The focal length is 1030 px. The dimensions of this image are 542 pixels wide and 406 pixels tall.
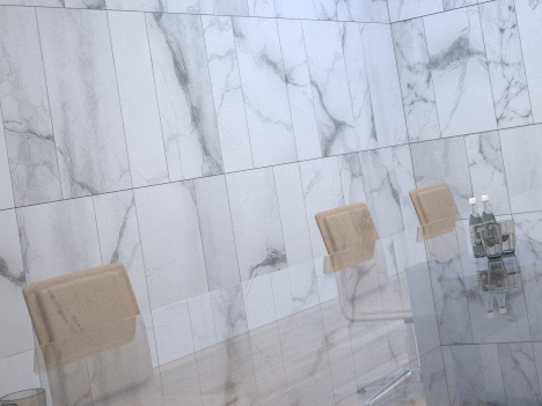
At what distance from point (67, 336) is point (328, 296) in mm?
1018

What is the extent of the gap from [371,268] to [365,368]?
171 centimetres

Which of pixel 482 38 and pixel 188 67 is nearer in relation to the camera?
pixel 188 67

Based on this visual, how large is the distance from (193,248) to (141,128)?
3.19 feet

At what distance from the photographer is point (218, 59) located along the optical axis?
8.09 m

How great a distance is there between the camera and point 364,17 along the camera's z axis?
9959 mm

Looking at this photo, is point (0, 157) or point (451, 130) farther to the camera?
point (451, 130)

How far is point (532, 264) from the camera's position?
3.25 metres

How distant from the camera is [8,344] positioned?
6.30 meters

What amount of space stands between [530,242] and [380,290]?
88cm

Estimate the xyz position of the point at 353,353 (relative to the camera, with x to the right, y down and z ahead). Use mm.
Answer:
(188, 338, 2345)

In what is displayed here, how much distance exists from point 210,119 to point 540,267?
5039 millimetres

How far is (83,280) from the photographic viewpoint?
3.93 meters

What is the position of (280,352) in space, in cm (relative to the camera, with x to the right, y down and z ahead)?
(3, 36, 252)

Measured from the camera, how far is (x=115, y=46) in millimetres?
7207

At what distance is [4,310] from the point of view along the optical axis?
629 centimetres

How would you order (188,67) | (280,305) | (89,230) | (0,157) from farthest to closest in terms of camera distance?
(188,67) > (89,230) > (0,157) > (280,305)

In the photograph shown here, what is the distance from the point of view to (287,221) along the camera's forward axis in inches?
339

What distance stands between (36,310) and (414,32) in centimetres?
717

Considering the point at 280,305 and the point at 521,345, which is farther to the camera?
the point at 280,305

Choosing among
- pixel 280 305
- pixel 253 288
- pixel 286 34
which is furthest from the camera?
pixel 286 34

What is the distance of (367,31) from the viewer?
999cm

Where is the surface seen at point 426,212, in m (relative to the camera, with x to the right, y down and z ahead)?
(0.92, 0.06, 6.02)
